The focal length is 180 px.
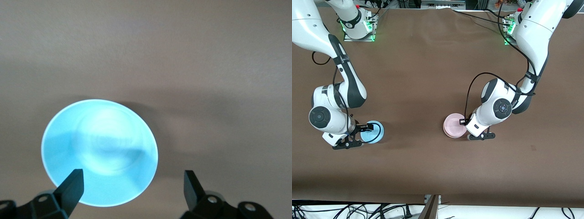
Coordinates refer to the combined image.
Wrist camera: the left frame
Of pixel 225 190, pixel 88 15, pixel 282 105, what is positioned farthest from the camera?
pixel 225 190

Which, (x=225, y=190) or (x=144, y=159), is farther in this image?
(x=225, y=190)

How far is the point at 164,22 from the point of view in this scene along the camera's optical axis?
0.200 m

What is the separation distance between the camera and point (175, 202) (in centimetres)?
24.5

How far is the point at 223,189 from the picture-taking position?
24.1 centimetres

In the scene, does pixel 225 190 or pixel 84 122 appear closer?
pixel 84 122

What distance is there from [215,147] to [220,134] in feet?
0.063

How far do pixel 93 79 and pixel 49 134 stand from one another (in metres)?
0.079

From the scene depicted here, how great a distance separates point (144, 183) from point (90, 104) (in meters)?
0.104

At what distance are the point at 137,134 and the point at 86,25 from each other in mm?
138

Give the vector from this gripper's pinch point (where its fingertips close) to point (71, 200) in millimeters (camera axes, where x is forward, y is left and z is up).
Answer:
(-39, 44, -4)

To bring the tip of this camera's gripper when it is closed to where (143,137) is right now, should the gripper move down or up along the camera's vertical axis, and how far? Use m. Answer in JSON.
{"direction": "up", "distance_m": 0.027}

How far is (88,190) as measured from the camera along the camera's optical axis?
0.677 ft

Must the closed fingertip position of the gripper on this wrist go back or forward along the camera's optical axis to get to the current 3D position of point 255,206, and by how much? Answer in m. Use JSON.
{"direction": "back", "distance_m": 0.069}

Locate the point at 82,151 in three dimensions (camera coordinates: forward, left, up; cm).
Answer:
(22.1, 8.1, -5.1)

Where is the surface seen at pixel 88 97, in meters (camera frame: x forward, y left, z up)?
(0.217, 0.072, 0.016)

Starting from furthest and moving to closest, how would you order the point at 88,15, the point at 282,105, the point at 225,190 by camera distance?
the point at 225,190 → the point at 282,105 → the point at 88,15

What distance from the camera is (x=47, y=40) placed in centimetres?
20.3

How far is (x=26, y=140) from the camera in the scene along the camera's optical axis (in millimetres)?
228

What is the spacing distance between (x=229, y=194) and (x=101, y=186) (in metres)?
0.173

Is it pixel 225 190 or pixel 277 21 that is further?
pixel 225 190

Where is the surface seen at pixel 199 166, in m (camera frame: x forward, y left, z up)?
(0.234, -0.069, -0.075)

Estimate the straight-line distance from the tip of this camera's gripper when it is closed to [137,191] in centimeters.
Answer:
4.4

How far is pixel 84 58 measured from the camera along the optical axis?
0.680 ft

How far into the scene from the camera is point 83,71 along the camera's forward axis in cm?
21.0

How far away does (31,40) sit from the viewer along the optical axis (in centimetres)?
20.3

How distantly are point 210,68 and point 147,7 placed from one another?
101 mm
